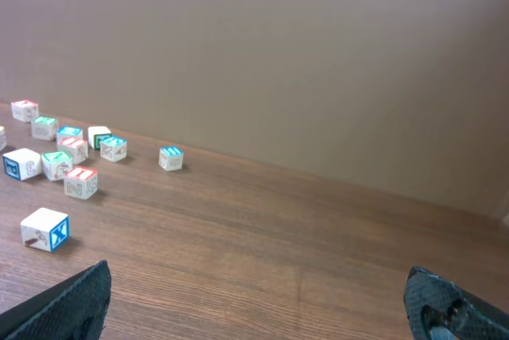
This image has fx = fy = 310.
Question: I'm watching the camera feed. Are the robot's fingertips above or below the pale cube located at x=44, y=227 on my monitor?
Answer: Below.

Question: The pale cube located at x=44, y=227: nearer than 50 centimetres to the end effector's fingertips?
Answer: Yes.

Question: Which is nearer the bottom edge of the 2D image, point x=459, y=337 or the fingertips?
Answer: Point x=459, y=337.

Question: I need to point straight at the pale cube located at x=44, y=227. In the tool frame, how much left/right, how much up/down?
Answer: 21.4 centimetres to the left; 10.7 centimetres down.

